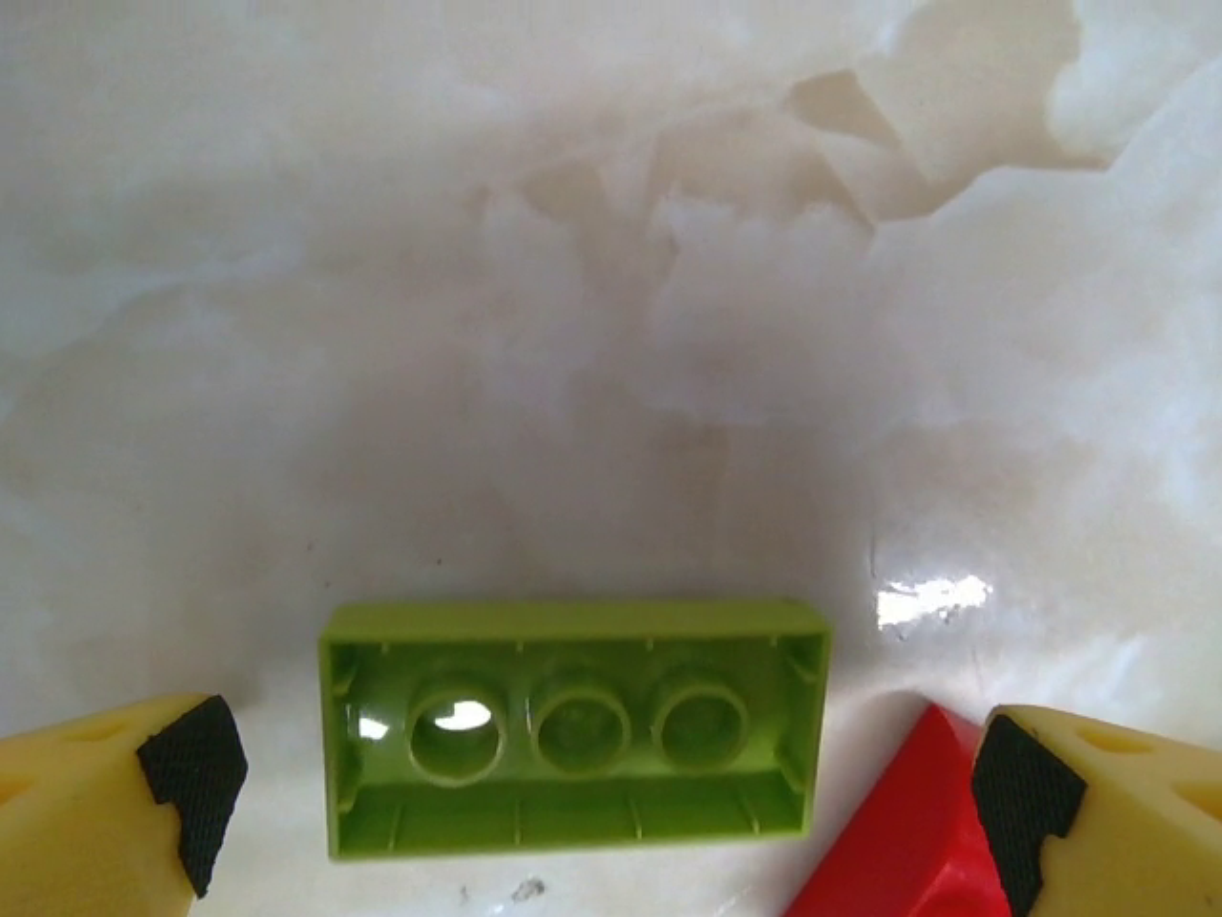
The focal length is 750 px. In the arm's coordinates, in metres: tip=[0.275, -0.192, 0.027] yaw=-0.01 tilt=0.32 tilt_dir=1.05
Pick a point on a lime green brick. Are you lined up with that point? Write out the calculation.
Lime green brick: pixel (489, 725)
Going straight down, the gripper lands at: (598, 718)
Error right in the picture ≈ -0.014 m
Error up in the picture ≈ -0.002 m
Picture right, in the arm's axes = (cos(yaw), sin(yaw)) = (cos(-0.01), sin(-0.01)) = (1.000, -0.010)
Picture up, in the arm's axes = (-sin(yaw), cos(yaw)) = (0.010, 1.000)
Move = error right * picture right + error up * picture up = -0.014 * (1.000, -0.010) + (-0.002) * (0.010, 1.000) = (-0.014, -0.002) m
New position = tip + move = (0.275, -0.192) + (-0.014, -0.002) = (0.261, -0.194) m
Length of the move = sqrt((-0.014)^2 + (-0.002)^2) = 0.014 m
Lined up (within 0.02 m)? 0.014 < 0.02, so yes
